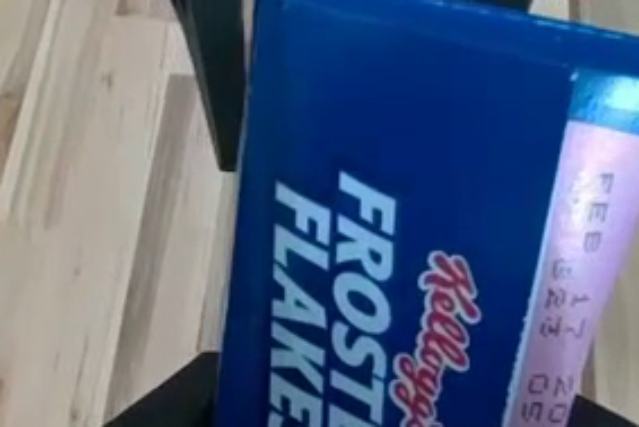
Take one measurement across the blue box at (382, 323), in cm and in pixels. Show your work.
True size ≈ 3.6 cm
Edges: (230, 294), (578, 361)
Size in pixels = √((578 - 230)² + (361 - 294)²) = 354 px
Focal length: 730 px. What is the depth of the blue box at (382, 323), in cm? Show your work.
Distance from the camera = focal length × true size / size in pixels = 730 × 3.6 / 354 = 7.4 cm
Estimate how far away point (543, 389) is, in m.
0.075
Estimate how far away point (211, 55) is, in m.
0.142
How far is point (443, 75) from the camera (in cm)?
6.7
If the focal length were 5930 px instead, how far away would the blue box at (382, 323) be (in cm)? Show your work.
Distance from the camera = focal length × true size / size in pixels = 5930 × 3.6 / 354 = 60.3 cm
